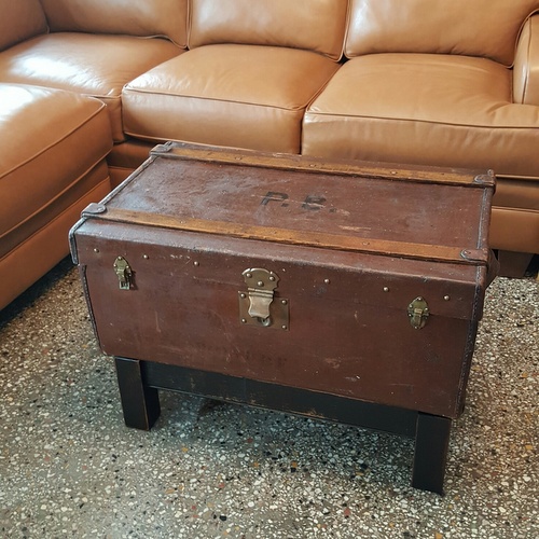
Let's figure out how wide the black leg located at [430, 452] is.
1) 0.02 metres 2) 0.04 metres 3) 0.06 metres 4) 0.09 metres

3)

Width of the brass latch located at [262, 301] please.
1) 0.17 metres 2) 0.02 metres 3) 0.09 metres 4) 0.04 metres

3)

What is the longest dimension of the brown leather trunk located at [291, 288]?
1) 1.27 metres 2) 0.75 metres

2)

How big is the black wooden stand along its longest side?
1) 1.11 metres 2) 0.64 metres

2)

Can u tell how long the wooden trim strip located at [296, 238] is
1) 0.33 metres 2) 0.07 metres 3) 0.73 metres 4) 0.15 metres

3)

